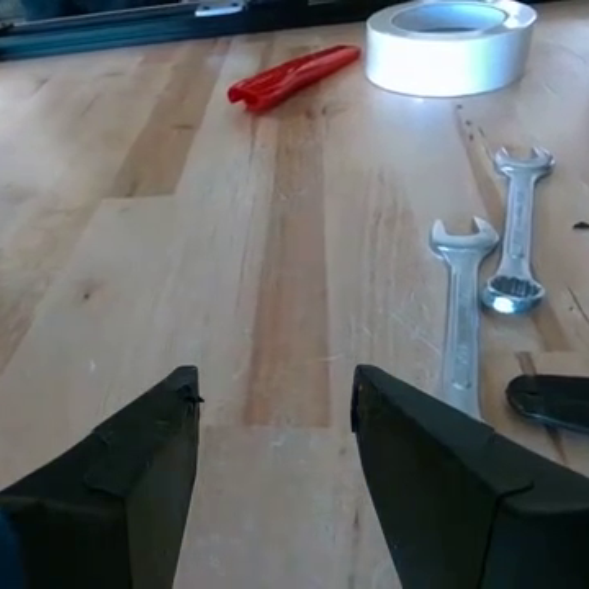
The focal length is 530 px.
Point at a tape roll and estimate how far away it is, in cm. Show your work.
Pixel: (449, 46)
Edges: (367, 48), (527, 48)
Apparent span = 527 − 367 = 160 px
Physical span ≈ 10.8 cm
Distance = focal length × physical span ÷ apparent span = 530 × 10.8 ÷ 160 = 35.8 cm
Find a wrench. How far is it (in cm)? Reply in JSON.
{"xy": [463, 251], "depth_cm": 23.5}
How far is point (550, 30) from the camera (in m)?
0.445
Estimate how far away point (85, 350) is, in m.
0.220
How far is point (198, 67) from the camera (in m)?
0.485
